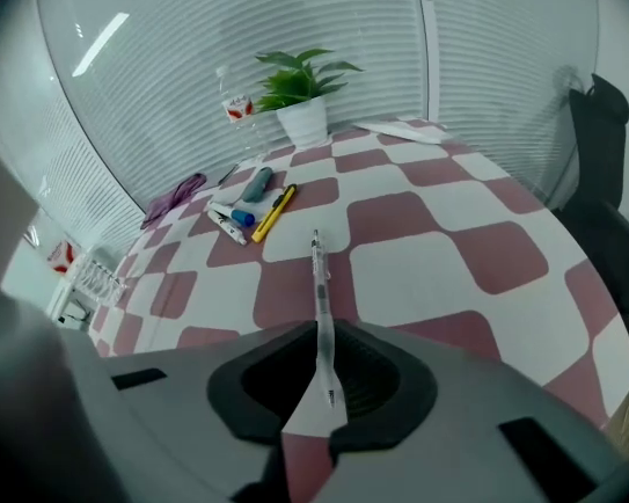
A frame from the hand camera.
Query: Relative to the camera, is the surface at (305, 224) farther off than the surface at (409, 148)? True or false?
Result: false
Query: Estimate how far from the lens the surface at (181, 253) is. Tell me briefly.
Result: The estimated depth of the surface at (181, 253) from the camera is 9.6 inches.
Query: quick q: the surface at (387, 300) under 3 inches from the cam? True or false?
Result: false
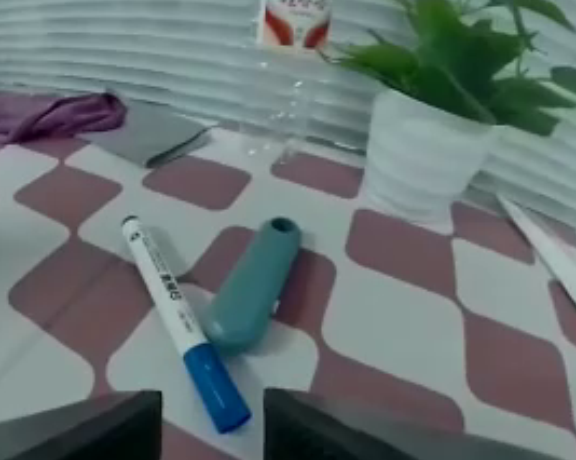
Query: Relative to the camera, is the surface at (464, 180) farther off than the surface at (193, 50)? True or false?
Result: false
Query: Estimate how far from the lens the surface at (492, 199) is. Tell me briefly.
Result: The estimated depth of the surface at (492, 199) from the camera is 13.3 inches.
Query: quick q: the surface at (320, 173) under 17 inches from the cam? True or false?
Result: true
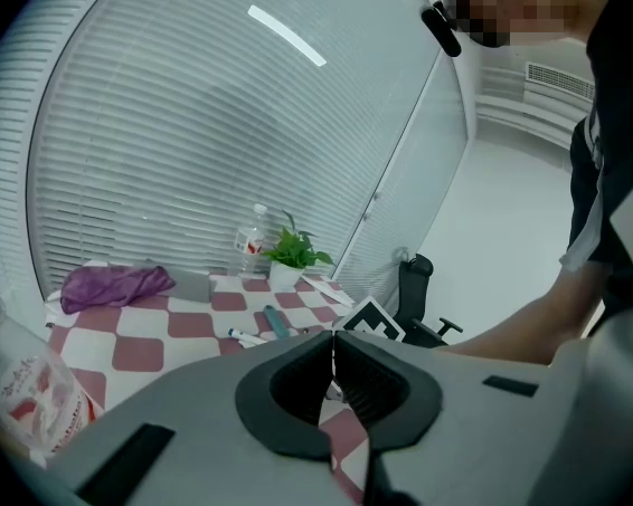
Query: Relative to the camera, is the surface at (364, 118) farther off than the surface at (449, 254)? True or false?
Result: false
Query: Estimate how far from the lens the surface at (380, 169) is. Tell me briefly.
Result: The estimated depth of the surface at (380, 169) from the camera is 27.0 inches.
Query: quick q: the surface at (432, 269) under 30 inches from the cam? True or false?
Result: false
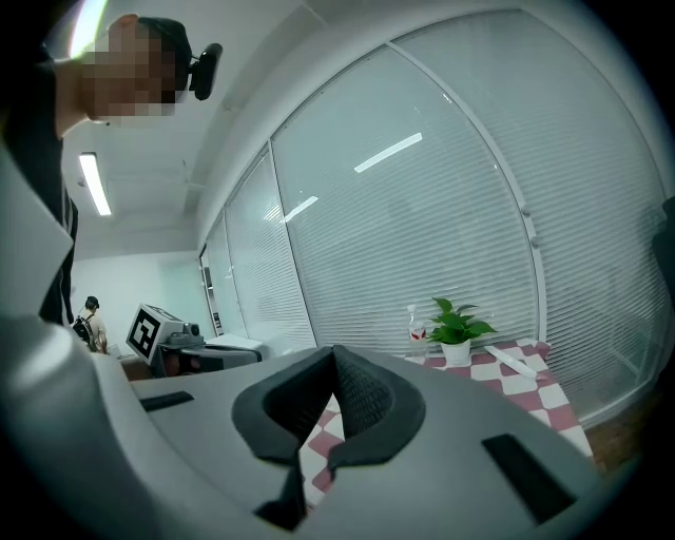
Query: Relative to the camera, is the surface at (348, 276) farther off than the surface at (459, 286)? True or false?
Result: true
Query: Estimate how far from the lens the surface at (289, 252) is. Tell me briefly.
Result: The estimated depth of the surface at (289, 252) from the camera is 39.7 inches.
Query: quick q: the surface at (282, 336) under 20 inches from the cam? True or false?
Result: false
